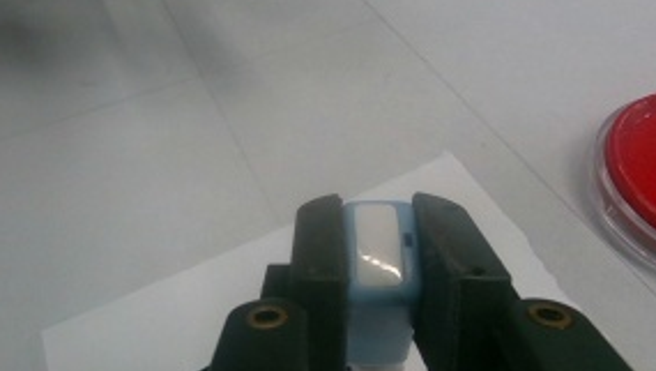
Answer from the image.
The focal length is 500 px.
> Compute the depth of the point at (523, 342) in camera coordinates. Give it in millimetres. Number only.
65
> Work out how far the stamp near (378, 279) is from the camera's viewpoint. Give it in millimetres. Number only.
88
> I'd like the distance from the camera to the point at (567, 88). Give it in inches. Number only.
8.3
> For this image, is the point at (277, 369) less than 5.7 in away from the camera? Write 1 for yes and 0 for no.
1
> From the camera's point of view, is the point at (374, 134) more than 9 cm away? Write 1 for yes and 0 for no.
1
